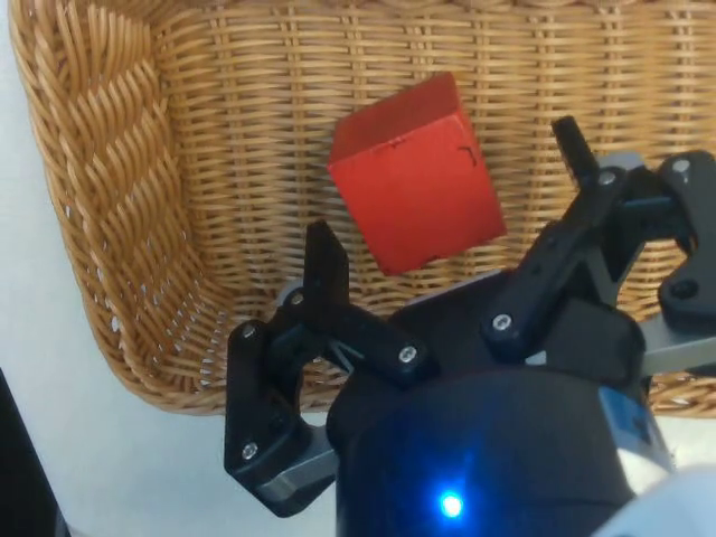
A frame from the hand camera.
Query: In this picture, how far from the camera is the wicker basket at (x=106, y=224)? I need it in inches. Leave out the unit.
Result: 10.2
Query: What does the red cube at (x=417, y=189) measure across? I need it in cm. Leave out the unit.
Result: 5.0
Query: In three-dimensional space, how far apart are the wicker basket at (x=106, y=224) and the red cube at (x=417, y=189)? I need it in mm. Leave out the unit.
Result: 119
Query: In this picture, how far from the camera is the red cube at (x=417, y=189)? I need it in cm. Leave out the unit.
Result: 23.8
